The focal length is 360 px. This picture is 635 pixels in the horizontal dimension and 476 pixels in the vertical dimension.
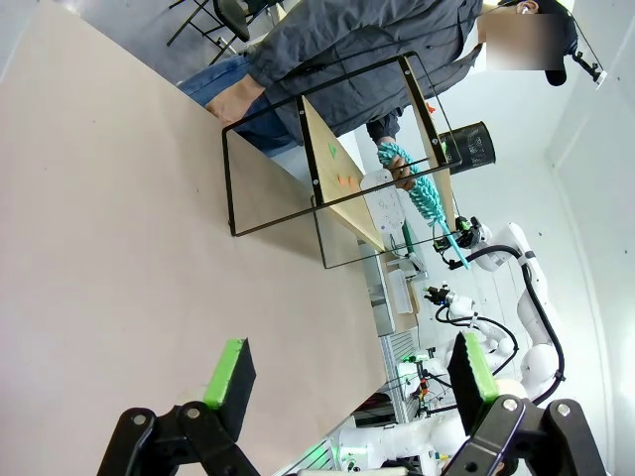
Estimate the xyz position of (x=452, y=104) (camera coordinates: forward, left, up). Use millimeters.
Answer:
(2432, -1016, 1041)

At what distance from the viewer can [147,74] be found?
44.3cm

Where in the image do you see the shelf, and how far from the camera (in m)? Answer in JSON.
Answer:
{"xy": [333, 178], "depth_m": 0.576}

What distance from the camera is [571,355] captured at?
2.859 meters

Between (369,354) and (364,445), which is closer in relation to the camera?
(364,445)

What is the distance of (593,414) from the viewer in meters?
2.609

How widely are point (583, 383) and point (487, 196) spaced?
2.250 m

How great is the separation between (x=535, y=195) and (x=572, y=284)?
100.0 centimetres

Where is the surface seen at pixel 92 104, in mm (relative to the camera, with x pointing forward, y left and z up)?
(340, 262, 162)

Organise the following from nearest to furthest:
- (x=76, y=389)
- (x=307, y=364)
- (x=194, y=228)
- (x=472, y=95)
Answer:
(x=76, y=389) → (x=194, y=228) → (x=307, y=364) → (x=472, y=95)

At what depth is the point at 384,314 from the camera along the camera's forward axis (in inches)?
82.10

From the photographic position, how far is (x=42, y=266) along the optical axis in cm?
24.8

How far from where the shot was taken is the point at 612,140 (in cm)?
192.9

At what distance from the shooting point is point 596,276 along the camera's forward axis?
279.0 cm

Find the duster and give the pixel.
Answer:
[421, 192]

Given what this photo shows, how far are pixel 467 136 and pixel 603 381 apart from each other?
12.178 feet

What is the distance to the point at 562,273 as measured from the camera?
304.1 cm

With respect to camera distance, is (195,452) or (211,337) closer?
(195,452)

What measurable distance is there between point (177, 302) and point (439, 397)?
2.650 metres
